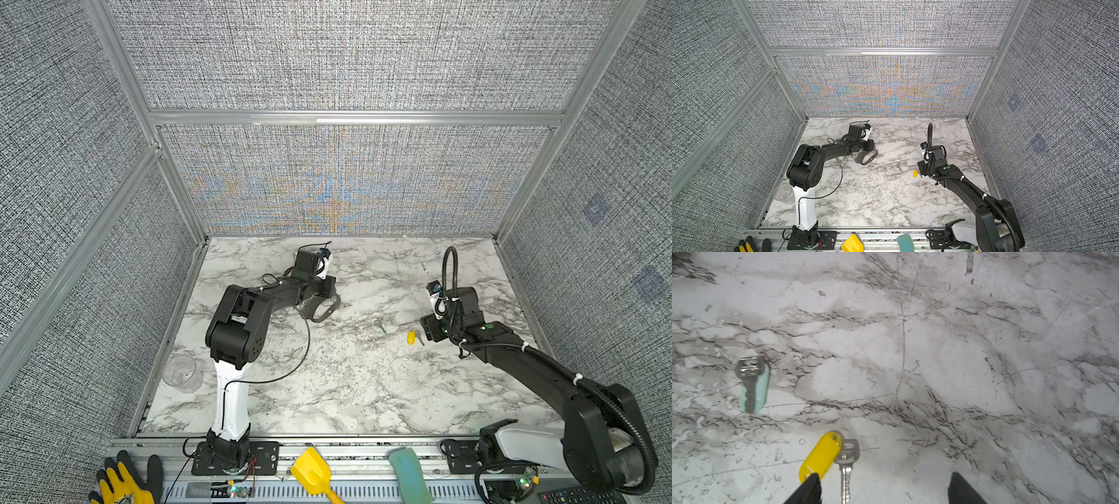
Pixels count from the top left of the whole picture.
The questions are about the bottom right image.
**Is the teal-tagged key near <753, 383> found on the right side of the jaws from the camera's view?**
No.

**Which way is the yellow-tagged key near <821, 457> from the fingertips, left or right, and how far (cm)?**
6.0 cm left.

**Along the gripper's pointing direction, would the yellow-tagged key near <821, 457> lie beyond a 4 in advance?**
No.

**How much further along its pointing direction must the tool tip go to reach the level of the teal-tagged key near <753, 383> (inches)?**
Roughly 3.9 in.

